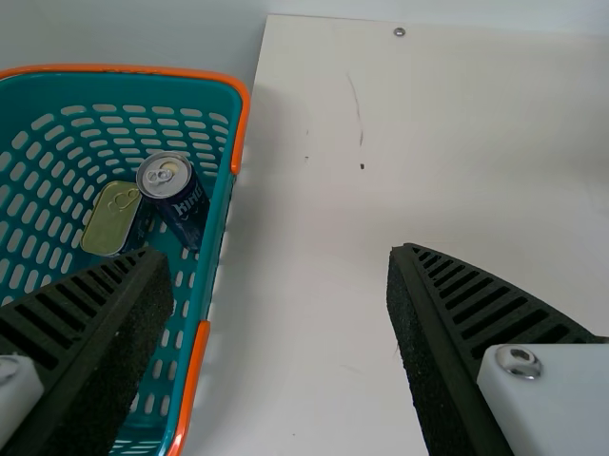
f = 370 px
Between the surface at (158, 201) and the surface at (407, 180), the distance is 0.249 m.
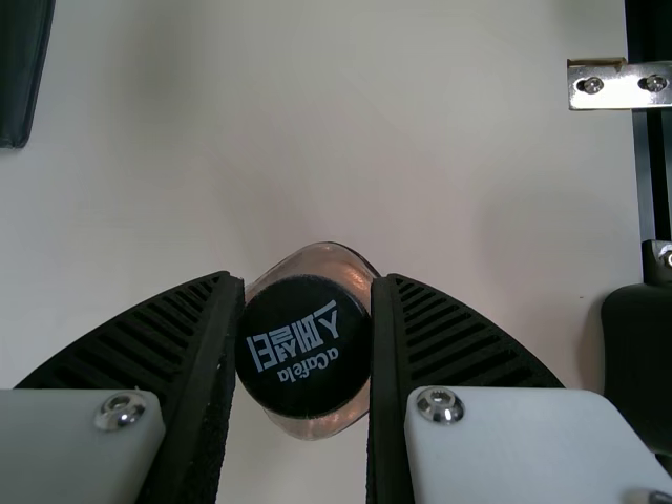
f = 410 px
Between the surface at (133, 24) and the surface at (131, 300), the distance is 0.231 m.
